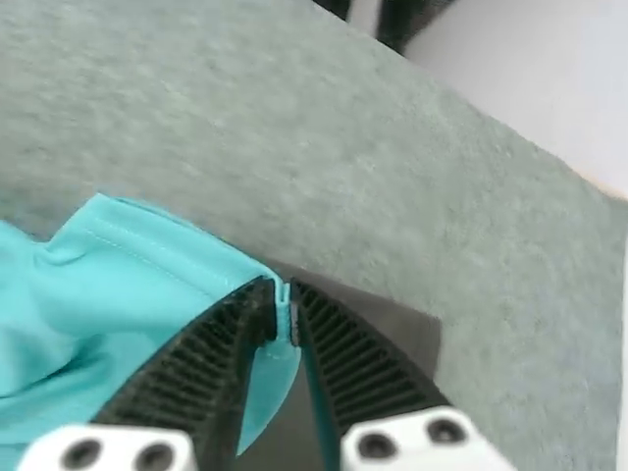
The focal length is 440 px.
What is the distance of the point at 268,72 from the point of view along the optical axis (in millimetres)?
323

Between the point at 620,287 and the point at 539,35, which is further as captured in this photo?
the point at 539,35

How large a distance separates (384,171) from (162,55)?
0.587 feet

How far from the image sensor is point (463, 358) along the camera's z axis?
1.154 ft

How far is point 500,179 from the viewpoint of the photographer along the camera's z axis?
403mm

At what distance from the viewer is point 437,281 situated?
13.94 inches

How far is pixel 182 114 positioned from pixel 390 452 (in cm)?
26.2

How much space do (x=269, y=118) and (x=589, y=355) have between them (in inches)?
14.10

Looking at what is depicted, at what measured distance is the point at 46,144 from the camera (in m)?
0.255

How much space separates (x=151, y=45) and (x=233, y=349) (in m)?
0.254

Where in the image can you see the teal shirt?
(129, 286)

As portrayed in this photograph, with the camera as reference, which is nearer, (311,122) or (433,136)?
(311,122)

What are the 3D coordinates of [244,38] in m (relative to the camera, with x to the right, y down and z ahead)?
(-0.046, -0.136, 0.320)

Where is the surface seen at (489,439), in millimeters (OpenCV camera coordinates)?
(140, 163, 348)

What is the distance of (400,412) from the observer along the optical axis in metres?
0.082

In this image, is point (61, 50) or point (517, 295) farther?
point (517, 295)

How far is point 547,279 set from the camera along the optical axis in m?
0.405

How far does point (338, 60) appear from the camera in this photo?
35.1 centimetres
